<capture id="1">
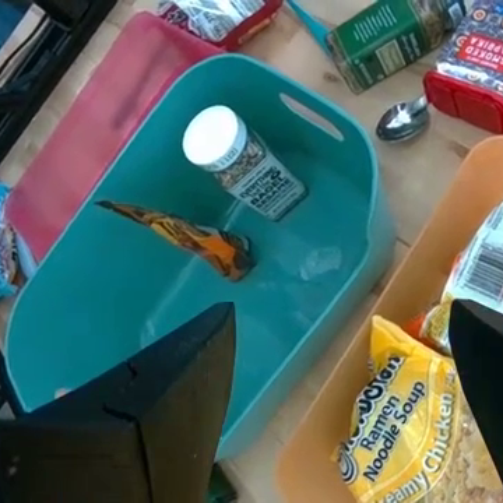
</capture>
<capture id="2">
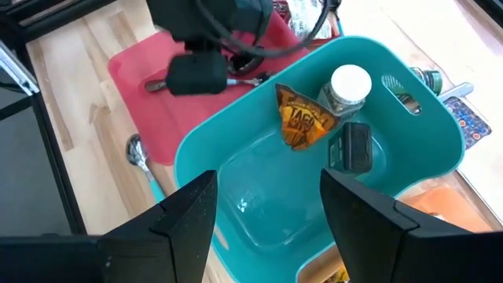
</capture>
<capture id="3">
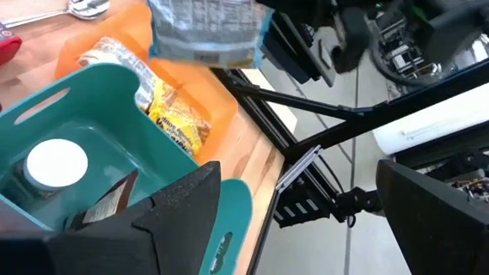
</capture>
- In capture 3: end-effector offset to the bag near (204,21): Left 8.9 cm / up 5.6 cm / forward 22.9 cm.
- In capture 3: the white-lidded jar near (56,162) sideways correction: Left 20.2 cm.
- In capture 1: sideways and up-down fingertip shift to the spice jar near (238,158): Left 5.9 cm / up 0.5 cm.
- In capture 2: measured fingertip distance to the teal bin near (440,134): 25.5 cm.
